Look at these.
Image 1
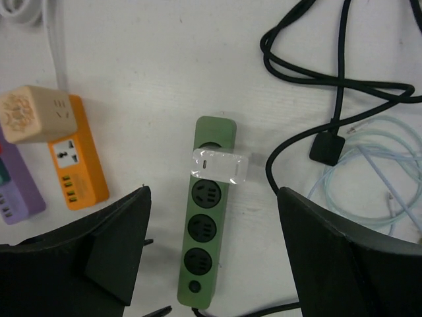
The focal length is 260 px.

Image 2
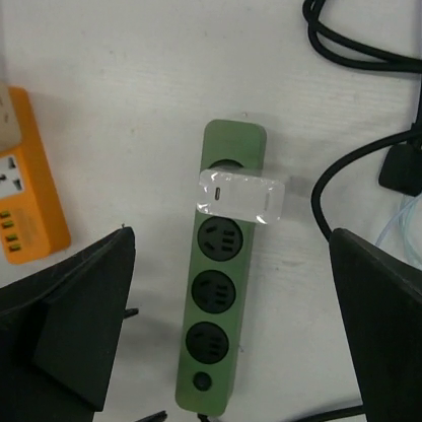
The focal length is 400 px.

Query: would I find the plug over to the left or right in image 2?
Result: right
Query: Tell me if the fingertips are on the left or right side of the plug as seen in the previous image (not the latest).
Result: left
